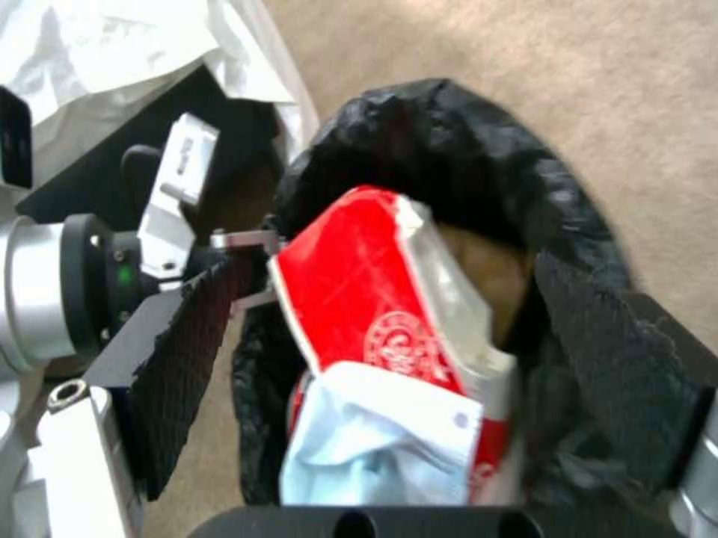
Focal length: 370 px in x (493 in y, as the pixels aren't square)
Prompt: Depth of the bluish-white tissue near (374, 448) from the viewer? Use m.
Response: 0.195 m

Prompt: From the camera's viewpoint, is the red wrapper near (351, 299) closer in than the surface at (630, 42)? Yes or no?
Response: Yes

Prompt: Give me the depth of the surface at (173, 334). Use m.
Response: 0.085 m

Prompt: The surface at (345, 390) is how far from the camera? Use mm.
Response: 200 mm

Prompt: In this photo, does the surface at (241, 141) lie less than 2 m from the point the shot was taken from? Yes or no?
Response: Yes

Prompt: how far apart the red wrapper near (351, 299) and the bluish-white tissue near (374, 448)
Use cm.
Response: 6.3 cm

